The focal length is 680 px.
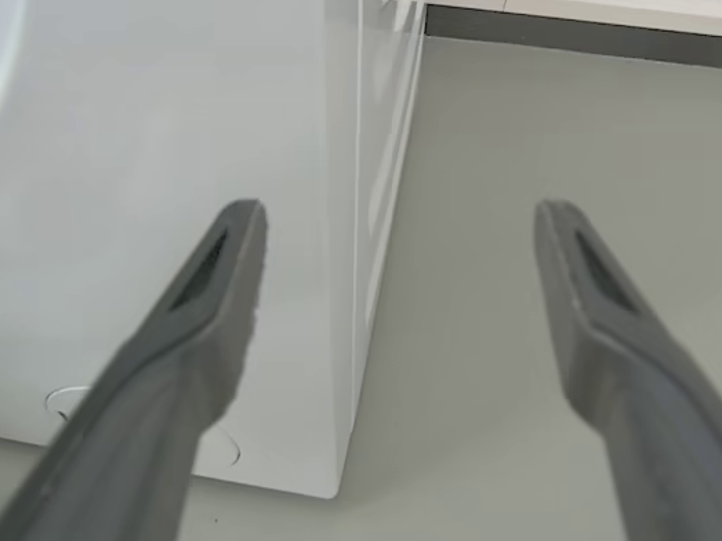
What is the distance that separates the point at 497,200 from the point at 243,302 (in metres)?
0.587

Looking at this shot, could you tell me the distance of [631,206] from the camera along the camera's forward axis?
651 millimetres

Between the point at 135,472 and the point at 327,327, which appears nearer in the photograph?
the point at 135,472

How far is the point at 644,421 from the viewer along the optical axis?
7.7 centimetres

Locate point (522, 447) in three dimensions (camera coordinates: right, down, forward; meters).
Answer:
(0.116, 0.126, 0.506)

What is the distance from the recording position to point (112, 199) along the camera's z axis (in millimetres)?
248

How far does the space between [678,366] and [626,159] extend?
0.669 meters

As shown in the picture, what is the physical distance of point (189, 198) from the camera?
24.1 cm

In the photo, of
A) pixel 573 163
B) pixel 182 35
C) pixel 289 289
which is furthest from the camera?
pixel 573 163

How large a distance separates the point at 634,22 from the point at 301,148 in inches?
26.80

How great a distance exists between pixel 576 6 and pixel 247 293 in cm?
77.9

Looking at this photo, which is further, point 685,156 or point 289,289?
point 685,156

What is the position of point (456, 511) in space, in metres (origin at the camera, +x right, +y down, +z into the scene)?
(0.064, 0.160, 0.480)

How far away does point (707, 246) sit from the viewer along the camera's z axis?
0.618 meters

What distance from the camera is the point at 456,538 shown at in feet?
1.537

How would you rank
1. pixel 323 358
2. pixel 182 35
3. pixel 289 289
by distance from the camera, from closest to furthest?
1. pixel 182 35
2. pixel 289 289
3. pixel 323 358

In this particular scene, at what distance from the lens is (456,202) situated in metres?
0.661

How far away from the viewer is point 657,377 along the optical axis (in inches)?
3.11

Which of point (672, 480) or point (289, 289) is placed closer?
point (672, 480)

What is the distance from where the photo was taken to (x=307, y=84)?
0.632ft

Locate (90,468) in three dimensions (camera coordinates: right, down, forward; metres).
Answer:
(-0.026, 0.019, 0.070)

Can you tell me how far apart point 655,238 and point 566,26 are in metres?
0.316

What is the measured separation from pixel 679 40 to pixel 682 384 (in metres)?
0.822
